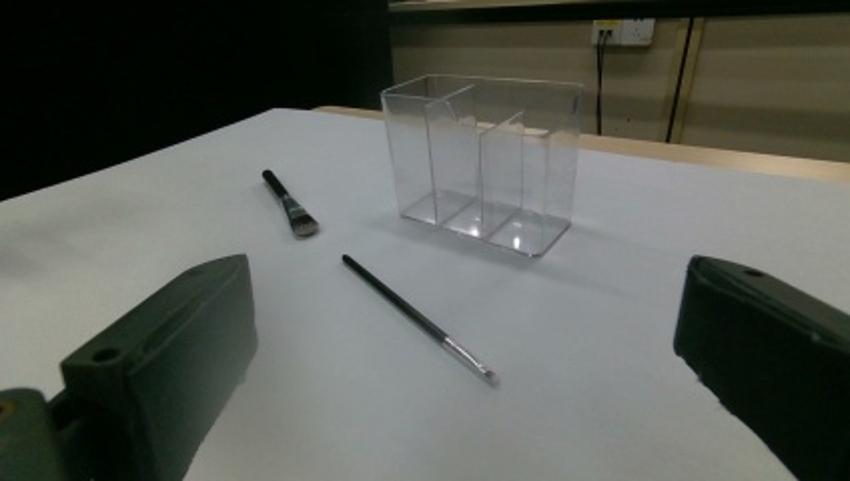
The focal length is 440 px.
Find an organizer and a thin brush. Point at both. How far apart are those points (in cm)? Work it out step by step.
Organizer: at (482, 133), depth ~ 26.4 cm
Thin brush: at (301, 223), depth ~ 34.6 cm
Offset in the image plane ~ 14.2 cm
Depth offset = 34.6 - 26.4 = 8.2 cm
Total distance = sqrt(offset in the image plane**2 + depth offset**2) = sqrt(14.2**2 + 8.2**2) = 16.4 cm
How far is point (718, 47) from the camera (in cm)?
120.8
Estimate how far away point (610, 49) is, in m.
1.343
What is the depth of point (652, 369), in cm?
20.4
